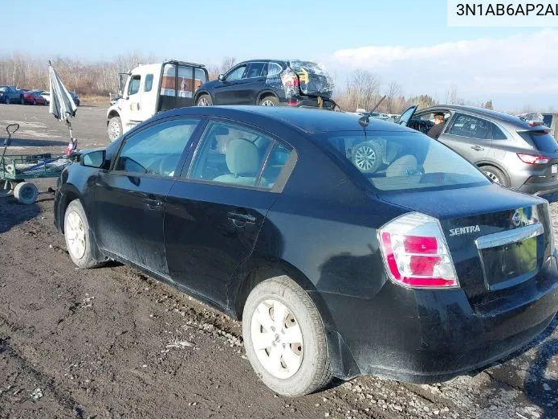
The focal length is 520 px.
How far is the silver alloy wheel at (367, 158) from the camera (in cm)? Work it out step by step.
Endpoints: (365, 144), (365, 172)
True size ≈ 17.3 cm
Apparent size = 172 − 144 = 28 px
Depth = focal length × true size / apparent size = 520 × 17.3 / 28 = 321.3 cm
